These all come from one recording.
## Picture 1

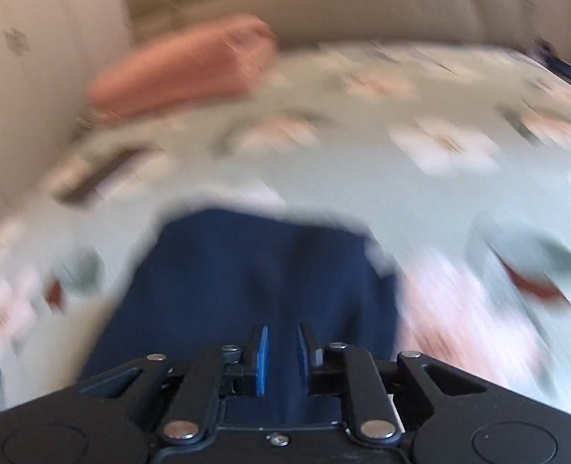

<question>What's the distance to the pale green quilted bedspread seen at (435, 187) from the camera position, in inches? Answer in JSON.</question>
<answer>{"estimate_in": 17.6}</answer>
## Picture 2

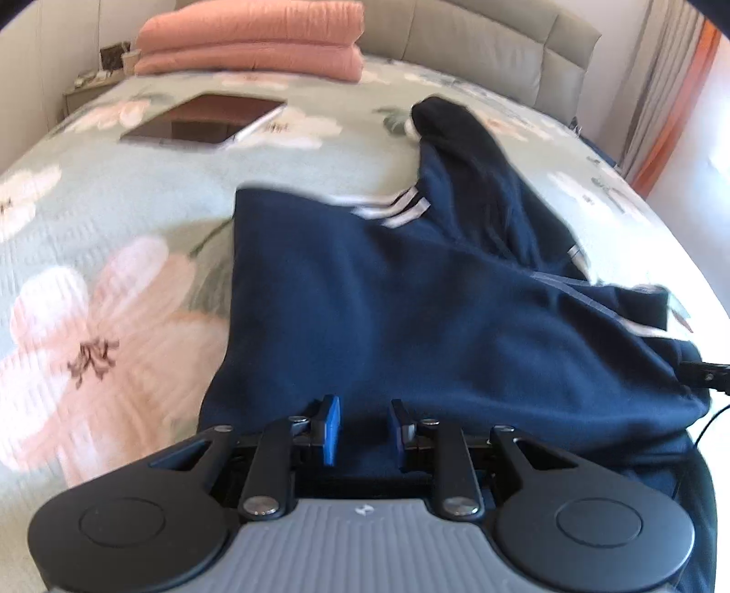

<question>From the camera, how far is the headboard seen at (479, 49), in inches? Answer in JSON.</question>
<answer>{"estimate_in": 40.5}</answer>
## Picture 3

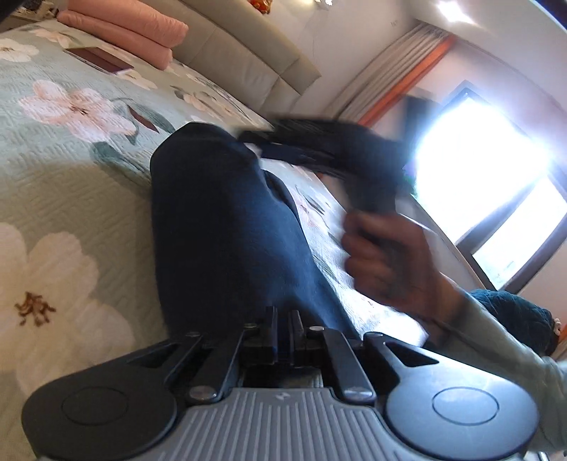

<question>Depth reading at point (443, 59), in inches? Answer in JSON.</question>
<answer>{"estimate_in": 68.0}</answer>
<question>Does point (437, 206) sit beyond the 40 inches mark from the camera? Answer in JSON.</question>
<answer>{"estimate": true}</answer>
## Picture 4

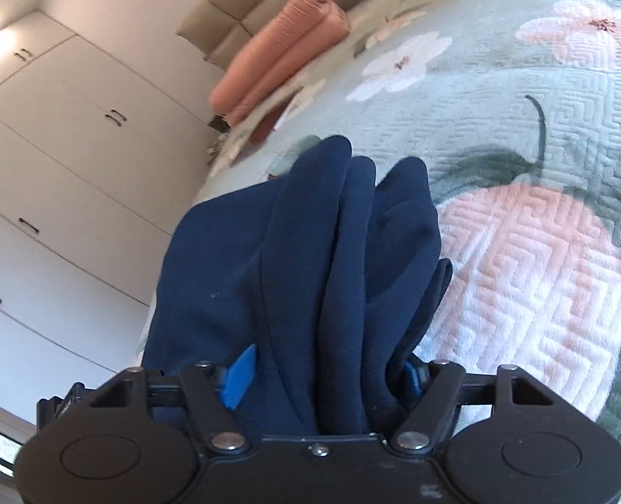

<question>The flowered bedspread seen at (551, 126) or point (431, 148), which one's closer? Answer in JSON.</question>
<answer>{"estimate": "flowered bedspread seen at (551, 126)"}</answer>
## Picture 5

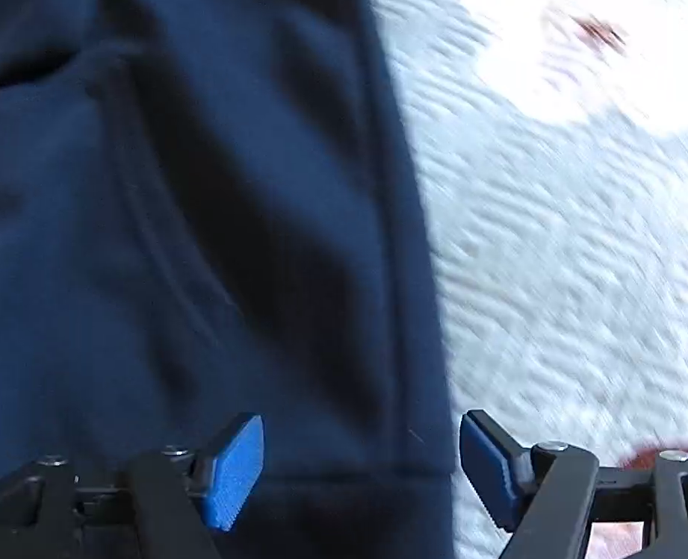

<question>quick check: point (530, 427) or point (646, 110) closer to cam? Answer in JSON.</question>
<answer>{"estimate": "point (530, 427)"}</answer>
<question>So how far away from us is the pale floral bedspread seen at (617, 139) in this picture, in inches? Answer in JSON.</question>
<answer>{"estimate_in": 9.5}</answer>
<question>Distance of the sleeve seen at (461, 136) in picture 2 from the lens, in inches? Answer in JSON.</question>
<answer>{"estimate_in": 16.3}</answer>
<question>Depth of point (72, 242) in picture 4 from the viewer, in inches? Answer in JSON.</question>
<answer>{"estimate_in": 45.3}</answer>
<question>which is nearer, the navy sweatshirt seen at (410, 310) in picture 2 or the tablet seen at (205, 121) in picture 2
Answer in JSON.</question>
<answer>{"estimate": "navy sweatshirt"}</answer>
